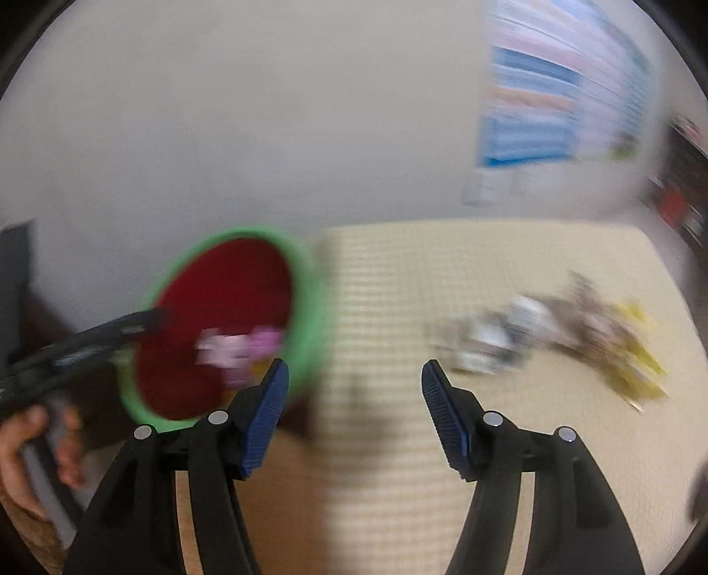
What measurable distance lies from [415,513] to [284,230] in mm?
456

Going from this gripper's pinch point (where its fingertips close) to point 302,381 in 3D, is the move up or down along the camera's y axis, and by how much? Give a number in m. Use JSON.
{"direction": "down", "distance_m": 0.029}

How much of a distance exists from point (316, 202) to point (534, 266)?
0.355 metres

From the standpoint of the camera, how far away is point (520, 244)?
268 millimetres

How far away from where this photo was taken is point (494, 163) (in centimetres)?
49.9

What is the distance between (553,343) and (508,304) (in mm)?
58

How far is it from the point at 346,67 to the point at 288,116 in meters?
0.114

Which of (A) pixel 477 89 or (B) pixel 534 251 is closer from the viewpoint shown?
(B) pixel 534 251

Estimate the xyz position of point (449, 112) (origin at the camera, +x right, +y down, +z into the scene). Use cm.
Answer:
(16.9, -33.4, 38.4)

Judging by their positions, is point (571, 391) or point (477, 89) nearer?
point (571, 391)

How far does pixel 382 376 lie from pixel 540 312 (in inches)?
5.20

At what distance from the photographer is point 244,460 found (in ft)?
0.202

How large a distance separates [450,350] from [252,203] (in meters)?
0.372

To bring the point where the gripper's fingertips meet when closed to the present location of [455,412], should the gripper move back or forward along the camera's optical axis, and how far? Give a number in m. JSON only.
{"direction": "back", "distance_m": 0.051}

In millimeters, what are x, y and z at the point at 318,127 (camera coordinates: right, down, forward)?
(-55, -257, 349)

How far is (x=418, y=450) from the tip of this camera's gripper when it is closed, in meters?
0.086

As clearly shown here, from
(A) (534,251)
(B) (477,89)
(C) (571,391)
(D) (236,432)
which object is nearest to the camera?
(D) (236,432)

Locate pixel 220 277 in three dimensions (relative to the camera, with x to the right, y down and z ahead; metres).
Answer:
(-0.179, -0.028, 0.329)

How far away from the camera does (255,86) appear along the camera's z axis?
26.7cm

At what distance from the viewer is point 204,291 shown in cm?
32.8

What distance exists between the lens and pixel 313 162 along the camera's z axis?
39.1 centimetres

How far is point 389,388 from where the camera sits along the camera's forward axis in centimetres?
19.3

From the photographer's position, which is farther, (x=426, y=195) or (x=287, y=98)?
(x=426, y=195)

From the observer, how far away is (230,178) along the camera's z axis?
14.13 inches

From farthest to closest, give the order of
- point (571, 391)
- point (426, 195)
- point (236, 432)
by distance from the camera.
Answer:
point (426, 195) → point (571, 391) → point (236, 432)

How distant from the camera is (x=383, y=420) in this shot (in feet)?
0.582

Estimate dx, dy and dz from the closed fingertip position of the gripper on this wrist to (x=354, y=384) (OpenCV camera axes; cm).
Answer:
(-0.2, 2.8, 6.8)
